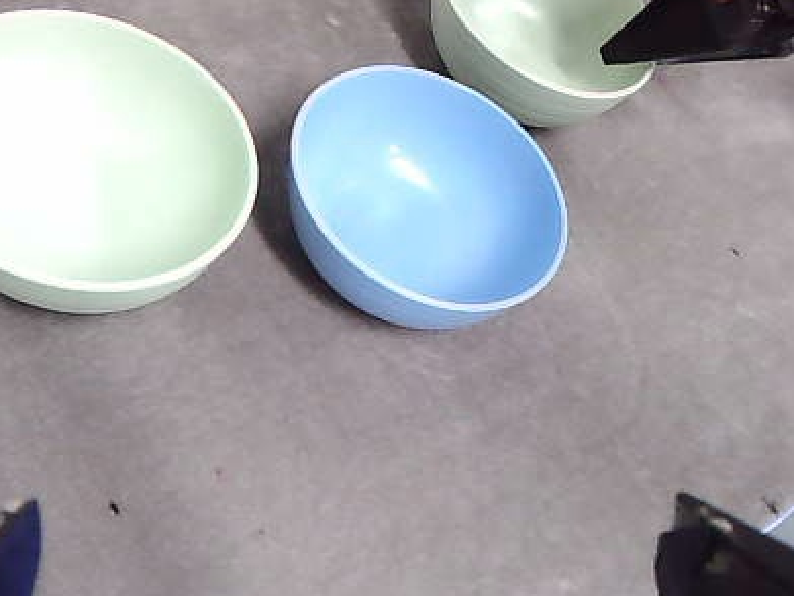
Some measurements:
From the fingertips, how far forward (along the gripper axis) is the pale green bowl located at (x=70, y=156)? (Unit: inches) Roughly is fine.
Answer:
12 inches along the approach axis.
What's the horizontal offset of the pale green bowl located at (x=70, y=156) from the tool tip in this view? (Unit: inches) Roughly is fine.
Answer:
About 5 inches left, I think.
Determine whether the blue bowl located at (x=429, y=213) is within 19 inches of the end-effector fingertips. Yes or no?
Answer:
Yes
